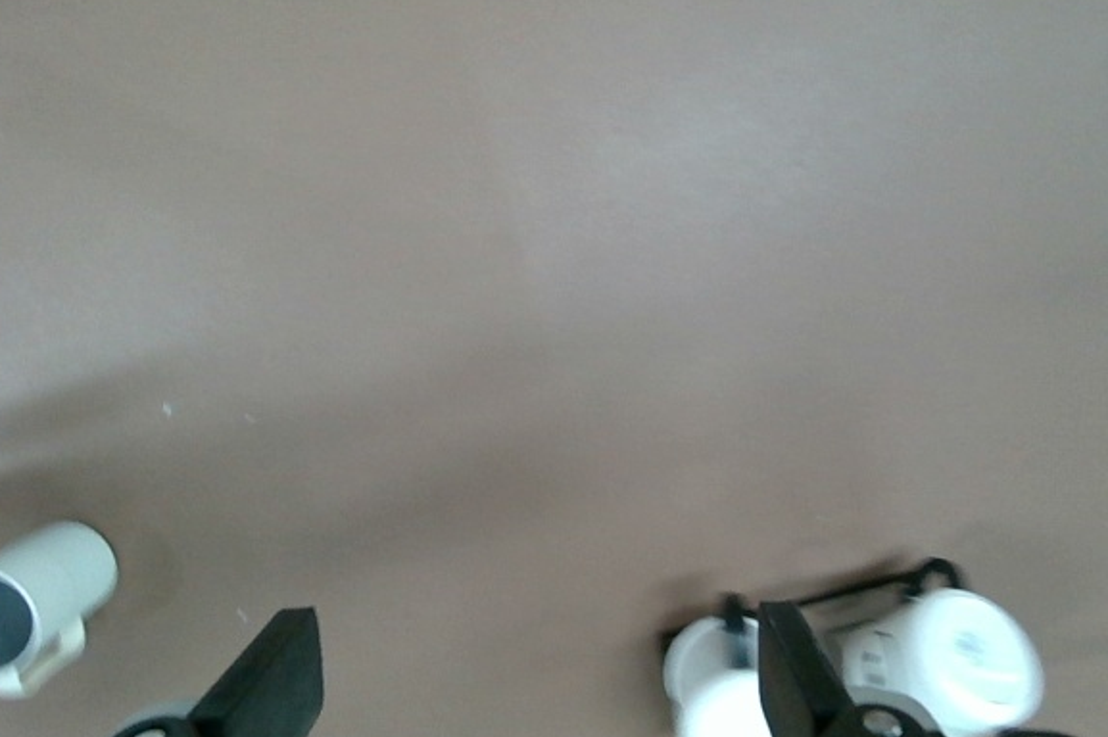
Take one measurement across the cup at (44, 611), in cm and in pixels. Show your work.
Physical size ≈ 11.7 cm
Edges: (44, 528), (44, 682)
Size in pixels = 682 − 528 = 154 px
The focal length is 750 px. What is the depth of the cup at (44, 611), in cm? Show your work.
Depth = focal length × physical size / size in pixels = 750 × 11.7 / 154 = 57.0 cm
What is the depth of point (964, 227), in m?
0.576
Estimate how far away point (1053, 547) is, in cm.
61.2
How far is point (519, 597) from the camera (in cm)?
62.3
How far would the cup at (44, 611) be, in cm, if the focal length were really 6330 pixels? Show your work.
Depth = focal length × physical size / size in pixels = 6330 × 11.7 / 154 = 480.9 cm
